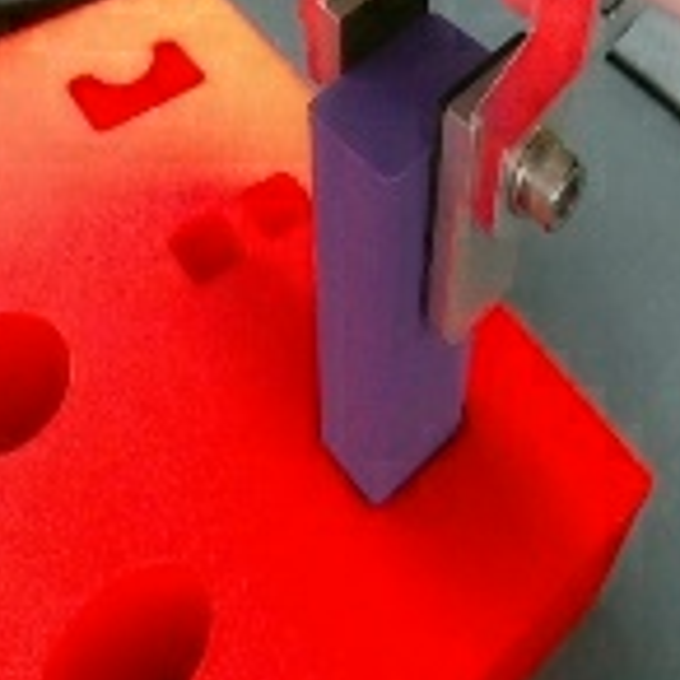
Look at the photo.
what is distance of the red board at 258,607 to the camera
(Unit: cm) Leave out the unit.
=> 16
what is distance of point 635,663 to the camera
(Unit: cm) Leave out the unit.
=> 21
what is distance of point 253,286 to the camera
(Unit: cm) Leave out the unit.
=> 21
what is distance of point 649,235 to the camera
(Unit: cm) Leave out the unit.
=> 30
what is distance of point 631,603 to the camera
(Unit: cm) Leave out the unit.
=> 22
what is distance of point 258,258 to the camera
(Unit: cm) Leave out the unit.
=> 21
